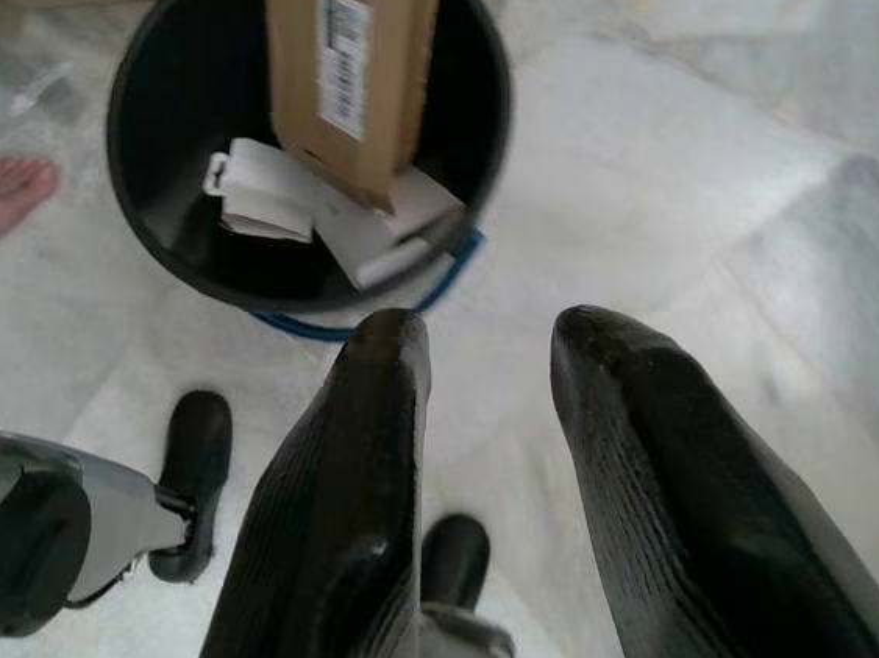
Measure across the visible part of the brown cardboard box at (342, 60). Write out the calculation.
Actual size ≈ 12.1 cm
Opposite edges: (270, 60), (428, 60)
Size in pixels = 428 - 270 = 158 px
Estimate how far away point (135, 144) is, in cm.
51.3
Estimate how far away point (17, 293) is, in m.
0.751
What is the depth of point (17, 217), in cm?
75.8
